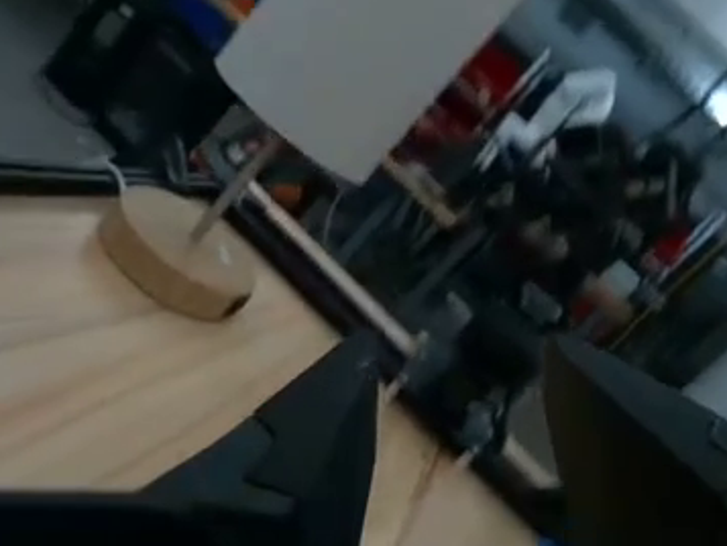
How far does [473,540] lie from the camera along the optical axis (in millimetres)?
599

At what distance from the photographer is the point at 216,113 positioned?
3.09 metres

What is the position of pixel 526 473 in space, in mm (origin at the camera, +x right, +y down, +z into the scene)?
(185, 226, 741)

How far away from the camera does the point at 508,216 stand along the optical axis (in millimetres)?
644

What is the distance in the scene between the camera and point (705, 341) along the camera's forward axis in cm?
416.9

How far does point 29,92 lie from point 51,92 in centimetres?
14.7

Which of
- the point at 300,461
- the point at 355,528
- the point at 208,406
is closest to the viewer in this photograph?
the point at 300,461

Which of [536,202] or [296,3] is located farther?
[536,202]

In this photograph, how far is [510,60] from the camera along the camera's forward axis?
12.339 feet

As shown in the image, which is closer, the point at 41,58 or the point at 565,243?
the point at 565,243

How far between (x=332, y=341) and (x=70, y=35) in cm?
275.0

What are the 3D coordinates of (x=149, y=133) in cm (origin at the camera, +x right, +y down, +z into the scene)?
(-89.2, -58.7, 280.5)

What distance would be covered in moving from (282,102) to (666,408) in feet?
1.48

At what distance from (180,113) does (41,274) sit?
8.253 ft

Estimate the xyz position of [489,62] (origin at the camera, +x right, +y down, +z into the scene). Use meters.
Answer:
(0.737, -1.225, 3.753)

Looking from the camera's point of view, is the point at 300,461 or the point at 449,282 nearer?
the point at 300,461

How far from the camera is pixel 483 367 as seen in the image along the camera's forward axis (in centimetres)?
71.8

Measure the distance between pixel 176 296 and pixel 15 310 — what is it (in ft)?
0.45

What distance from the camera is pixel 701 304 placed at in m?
4.13

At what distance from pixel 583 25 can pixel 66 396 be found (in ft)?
13.81

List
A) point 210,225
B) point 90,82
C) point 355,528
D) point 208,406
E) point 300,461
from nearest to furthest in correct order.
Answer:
point 300,461 < point 355,528 < point 208,406 < point 210,225 < point 90,82

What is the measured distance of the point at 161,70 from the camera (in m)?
2.79

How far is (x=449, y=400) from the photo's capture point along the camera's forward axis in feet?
2.35
